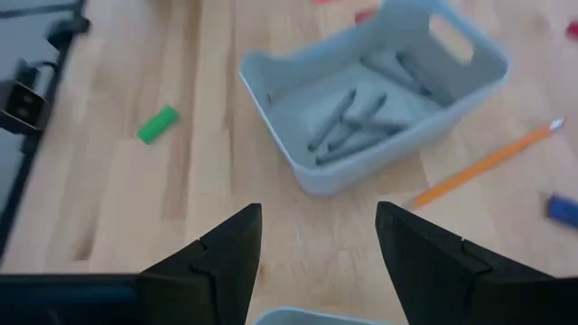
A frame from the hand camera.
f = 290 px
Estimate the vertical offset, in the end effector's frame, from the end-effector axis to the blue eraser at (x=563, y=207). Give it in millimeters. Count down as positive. 67
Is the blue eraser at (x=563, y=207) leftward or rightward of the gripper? right
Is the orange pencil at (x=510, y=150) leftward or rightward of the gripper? right
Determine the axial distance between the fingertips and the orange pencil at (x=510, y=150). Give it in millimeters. 167
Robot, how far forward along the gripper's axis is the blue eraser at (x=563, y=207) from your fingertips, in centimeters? 12.4
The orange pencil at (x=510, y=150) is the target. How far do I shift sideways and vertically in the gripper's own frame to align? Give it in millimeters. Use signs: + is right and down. [200, 29]
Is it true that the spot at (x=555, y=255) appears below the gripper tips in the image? yes
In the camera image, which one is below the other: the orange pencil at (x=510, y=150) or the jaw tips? the jaw tips
